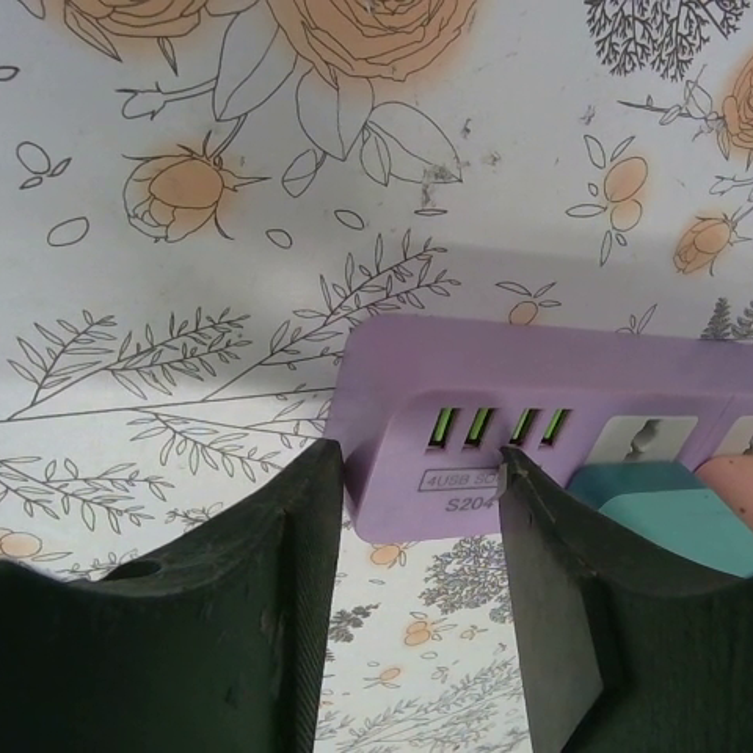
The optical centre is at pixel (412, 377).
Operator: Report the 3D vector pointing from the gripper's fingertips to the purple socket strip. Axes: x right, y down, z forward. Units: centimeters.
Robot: (-0.2, -2.1, -1.5)
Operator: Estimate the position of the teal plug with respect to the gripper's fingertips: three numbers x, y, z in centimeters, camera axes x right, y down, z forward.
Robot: (6.1, 1.2, 0.6)
